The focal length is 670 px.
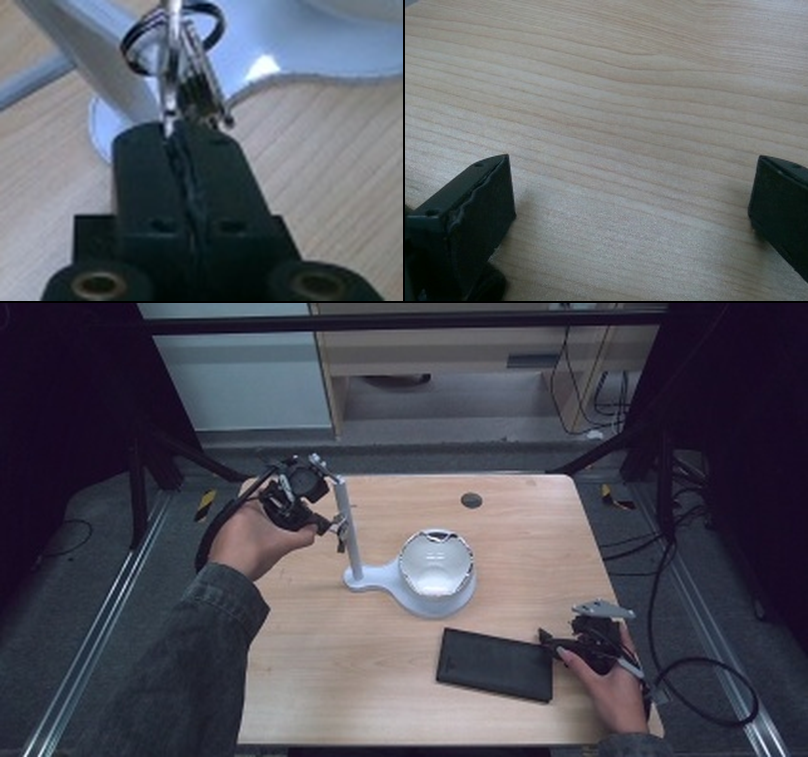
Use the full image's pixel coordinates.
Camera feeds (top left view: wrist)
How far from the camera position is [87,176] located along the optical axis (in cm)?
33.9

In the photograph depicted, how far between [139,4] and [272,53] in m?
0.07

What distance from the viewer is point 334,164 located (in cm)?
33.7

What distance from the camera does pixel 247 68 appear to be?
1.091 ft

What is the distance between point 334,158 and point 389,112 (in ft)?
0.11

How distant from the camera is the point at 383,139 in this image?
338mm

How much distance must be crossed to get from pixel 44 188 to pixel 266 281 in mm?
277

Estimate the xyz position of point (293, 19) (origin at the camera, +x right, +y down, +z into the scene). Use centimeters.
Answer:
(4.3, -6.4, 33.5)

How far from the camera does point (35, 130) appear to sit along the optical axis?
1.126 feet

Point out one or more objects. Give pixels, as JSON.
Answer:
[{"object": "metal key ring", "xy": [173, 53]}]

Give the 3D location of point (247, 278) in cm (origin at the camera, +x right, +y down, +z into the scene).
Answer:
(0.5, 1.5, 8.0)

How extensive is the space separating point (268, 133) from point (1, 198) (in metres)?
0.14

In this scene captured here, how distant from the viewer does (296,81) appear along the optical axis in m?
0.34

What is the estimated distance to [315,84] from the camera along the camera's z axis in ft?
1.13

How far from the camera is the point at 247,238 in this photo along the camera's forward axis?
0.260 feet
